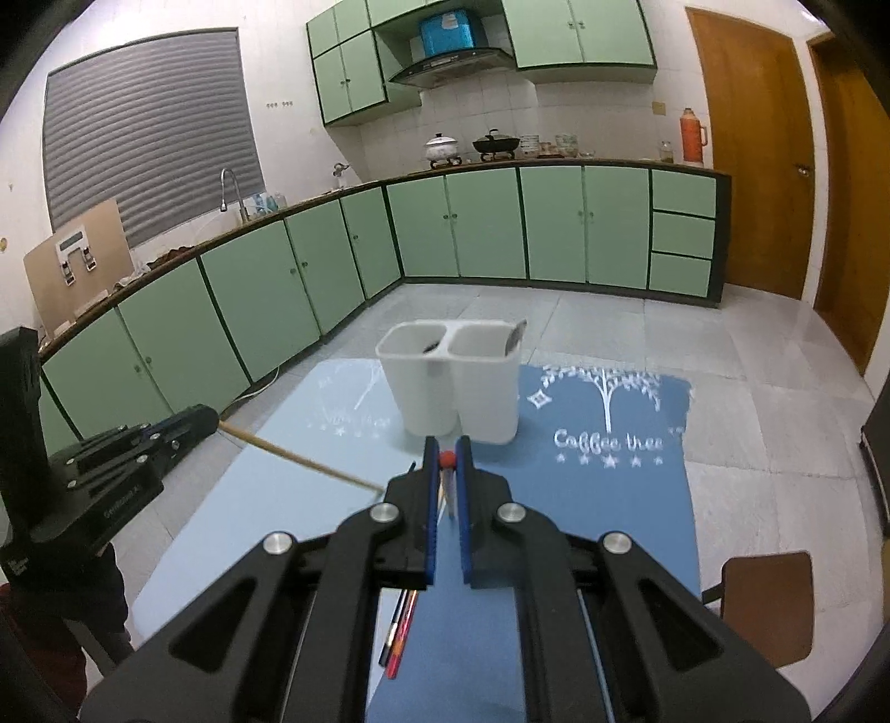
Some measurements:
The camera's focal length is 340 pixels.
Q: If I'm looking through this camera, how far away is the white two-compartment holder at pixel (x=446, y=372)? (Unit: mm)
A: 348
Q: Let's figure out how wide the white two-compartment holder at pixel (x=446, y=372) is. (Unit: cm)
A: 14.2
